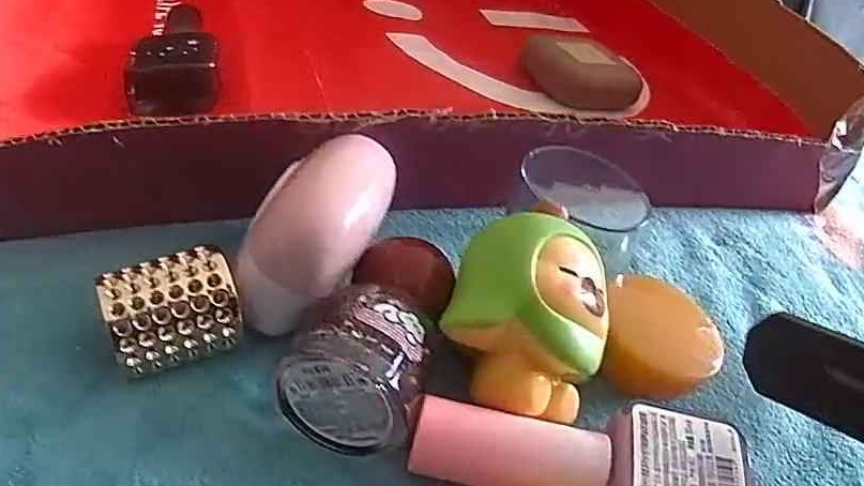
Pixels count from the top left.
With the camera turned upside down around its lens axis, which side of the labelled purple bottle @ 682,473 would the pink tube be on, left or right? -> right
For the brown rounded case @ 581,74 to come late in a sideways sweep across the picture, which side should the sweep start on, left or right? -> left
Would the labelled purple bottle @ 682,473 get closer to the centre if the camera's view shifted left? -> no
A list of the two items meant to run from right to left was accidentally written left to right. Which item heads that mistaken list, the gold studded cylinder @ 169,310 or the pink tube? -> the gold studded cylinder
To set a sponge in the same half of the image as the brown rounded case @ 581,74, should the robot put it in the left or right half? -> right
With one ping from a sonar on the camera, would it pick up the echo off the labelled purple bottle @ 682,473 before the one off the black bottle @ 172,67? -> yes
